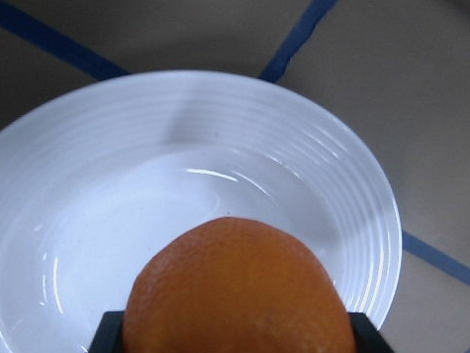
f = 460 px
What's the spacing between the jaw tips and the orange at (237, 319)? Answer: 4.1 centimetres
